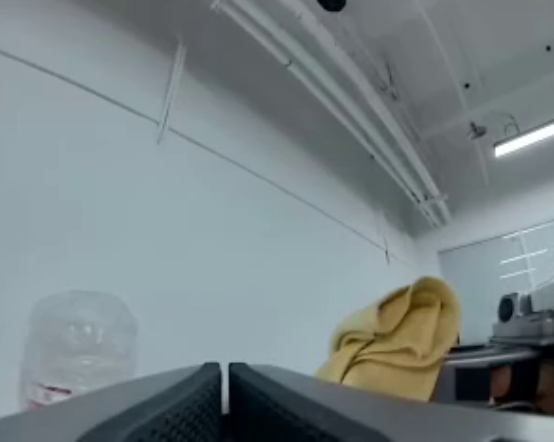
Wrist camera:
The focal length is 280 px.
What distance separates the bottle @ (76, 348) from the camera? Reply in plain English. The z-distance from the camera to the bottle @ (76, 348) is 0.44 meters.
Are the camera and point (458, 93) less than 1.9 meters apart? Write 1 for yes and 0 for no. 0
I want to know how far the bottle @ (76, 348) is from point (154, 221). Reply in plain English. distance from the bottle @ (76, 348) to point (154, 221) is roughly 0.57 meters
Find how much deeper point (439, 184) is than point (212, 29) in this image. Reply in plain English. Seen from the camera, point (439, 184) lies further off than point (212, 29) by about 1.83 meters.
what is distance between point (458, 93) and point (439, 184)
Reply in plain English. The Euclidean distance from point (458, 93) to point (439, 184) measures 1.09 meters.
